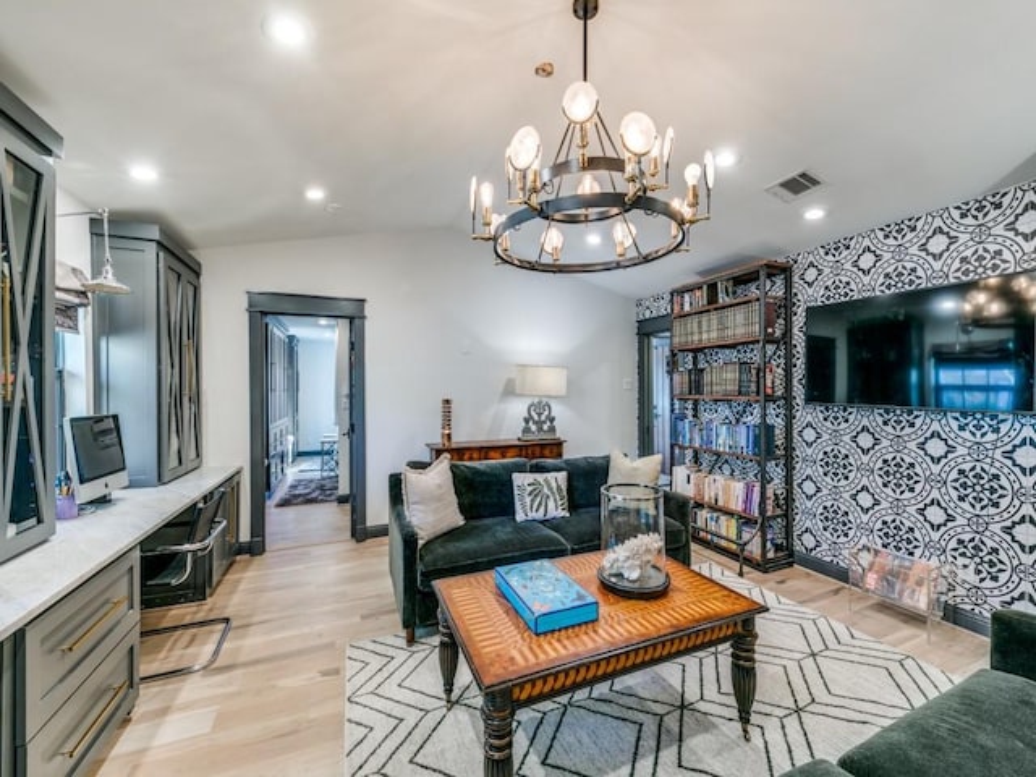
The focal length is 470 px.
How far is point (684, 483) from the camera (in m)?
4.484
